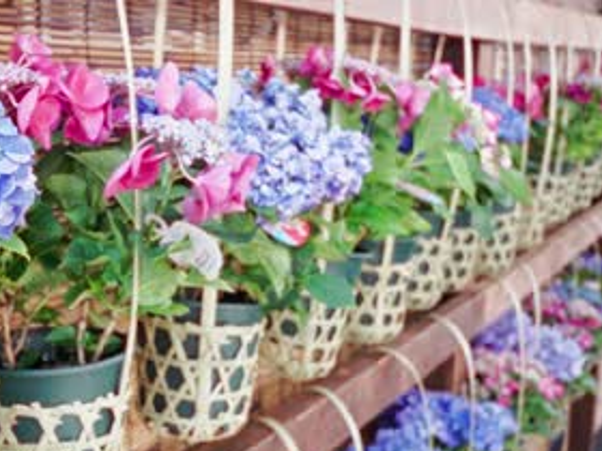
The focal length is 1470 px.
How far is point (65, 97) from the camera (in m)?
1.181
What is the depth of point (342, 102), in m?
1.665
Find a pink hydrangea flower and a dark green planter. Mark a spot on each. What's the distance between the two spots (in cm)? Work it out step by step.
Pink hydrangea flower: at (220, 187), depth: about 123.1 cm
Dark green planter: at (33, 432), depth: about 127.3 cm
Gap across the image: about 26.4 cm
Depth gap = 127.3 - 123.1 = 4.2 cm
Straight-line distance = sqrt(gap across the image^2 + depth gap^2) = sqrt(26.4^2 + 4.2^2) = 26.7 cm
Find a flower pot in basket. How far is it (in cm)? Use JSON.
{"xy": [52, 447], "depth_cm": 127.6}
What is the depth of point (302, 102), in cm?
146.6
